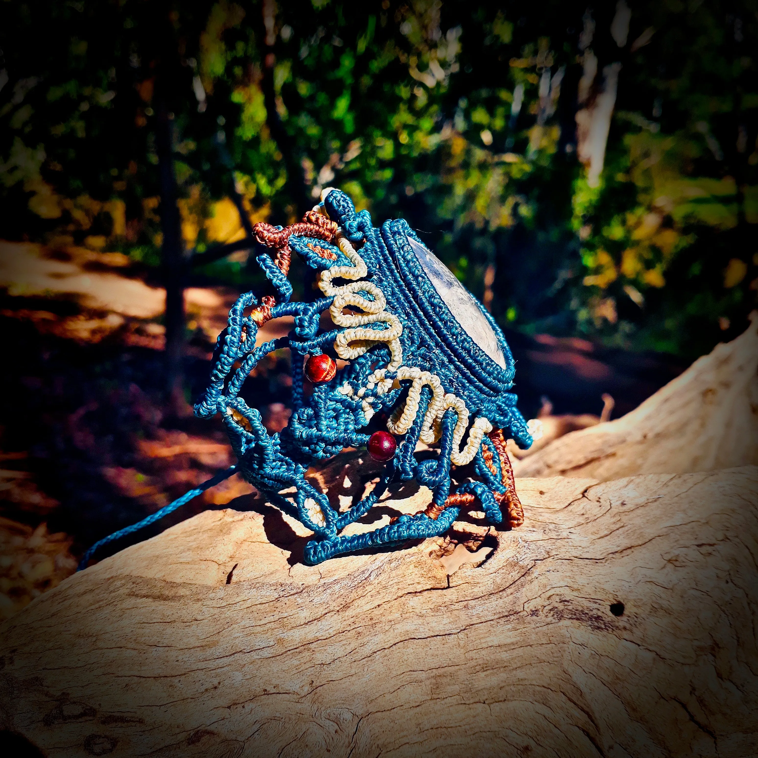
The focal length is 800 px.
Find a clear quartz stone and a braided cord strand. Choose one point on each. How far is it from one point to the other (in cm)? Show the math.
Clear quartz stone: pixel (458, 302), depth ≈ 15.5 cm
Braided cord strand: pixel (155, 515), depth ≈ 16.5 cm
Gap in the image plane ≈ 7.5 cm
Depth gap = 16.5 - 15.5 = 1.0 cm
Total distance = sqrt(gap in the image plane^2 + depth gap^2) = sqrt(7.5^2 + 1.0^2) = 7.6 cm
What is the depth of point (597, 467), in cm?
20.4
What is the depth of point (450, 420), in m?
0.149
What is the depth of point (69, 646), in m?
0.134
